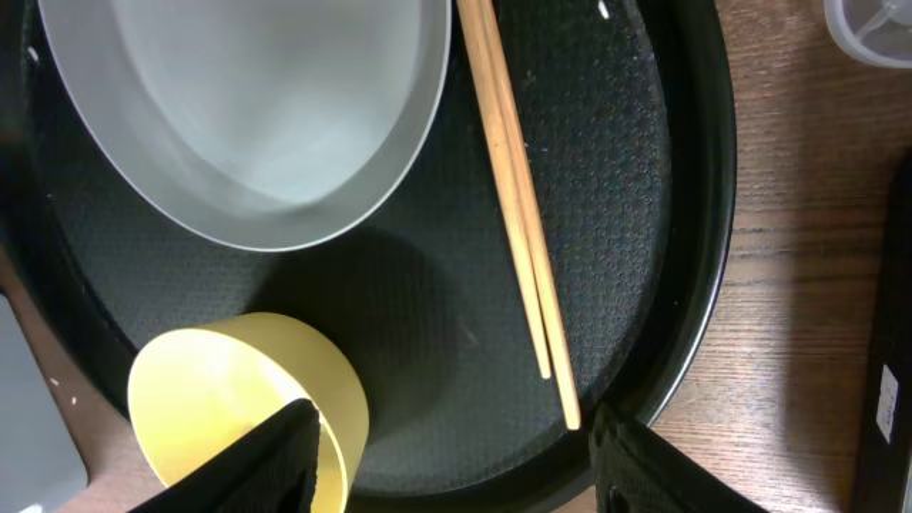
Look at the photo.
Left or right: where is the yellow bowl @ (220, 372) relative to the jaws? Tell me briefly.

left

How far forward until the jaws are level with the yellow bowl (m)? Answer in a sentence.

That'd be 0.13 meters.

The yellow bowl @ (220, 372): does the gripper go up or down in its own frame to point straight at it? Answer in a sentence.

The gripper should go down.

